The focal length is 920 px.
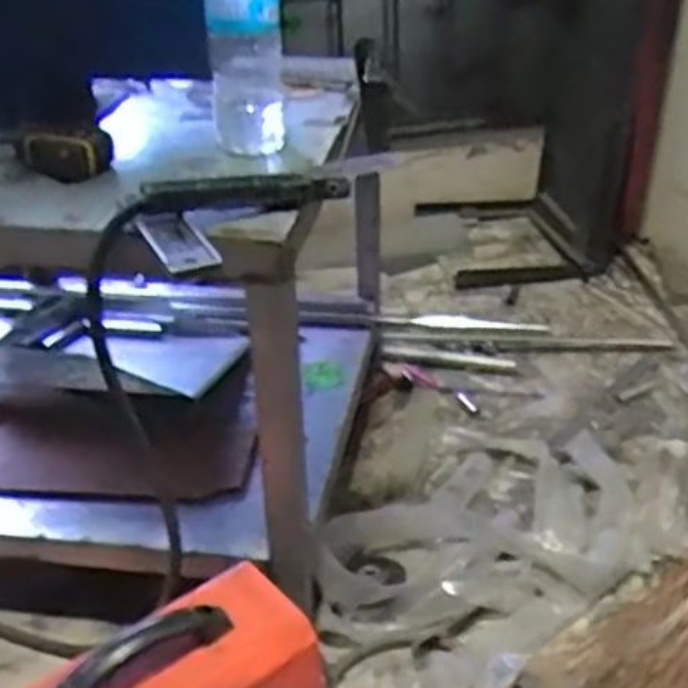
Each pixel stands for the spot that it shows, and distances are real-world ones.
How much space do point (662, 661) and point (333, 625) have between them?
1.277 feet

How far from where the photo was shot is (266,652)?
87.6cm

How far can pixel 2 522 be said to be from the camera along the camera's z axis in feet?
3.66

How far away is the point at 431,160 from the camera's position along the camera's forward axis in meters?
1.96

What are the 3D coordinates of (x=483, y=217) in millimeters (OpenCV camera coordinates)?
(304, -276, 2000)

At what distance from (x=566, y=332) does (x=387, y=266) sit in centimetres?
44.2

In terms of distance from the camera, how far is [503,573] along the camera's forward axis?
1160 mm

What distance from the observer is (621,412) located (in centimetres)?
146.6

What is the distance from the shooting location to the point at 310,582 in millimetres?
1104

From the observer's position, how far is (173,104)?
112.2cm

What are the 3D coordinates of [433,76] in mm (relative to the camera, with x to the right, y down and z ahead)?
(197, -591, 2019)

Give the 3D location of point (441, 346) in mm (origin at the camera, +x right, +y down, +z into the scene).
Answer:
(172, 5, 1626)

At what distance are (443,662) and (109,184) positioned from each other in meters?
0.65

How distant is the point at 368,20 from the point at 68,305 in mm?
897

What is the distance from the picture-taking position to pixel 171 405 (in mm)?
1218

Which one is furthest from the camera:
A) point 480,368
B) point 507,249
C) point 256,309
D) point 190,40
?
point 507,249

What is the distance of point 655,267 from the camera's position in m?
1.85

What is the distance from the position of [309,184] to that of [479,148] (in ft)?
3.88

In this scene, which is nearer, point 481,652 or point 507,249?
point 481,652

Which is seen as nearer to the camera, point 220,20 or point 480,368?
point 220,20

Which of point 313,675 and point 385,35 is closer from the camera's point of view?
point 313,675

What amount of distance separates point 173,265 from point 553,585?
2.184 ft

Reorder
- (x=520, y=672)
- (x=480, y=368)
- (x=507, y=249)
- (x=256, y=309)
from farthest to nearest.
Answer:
(x=507, y=249)
(x=480, y=368)
(x=520, y=672)
(x=256, y=309)
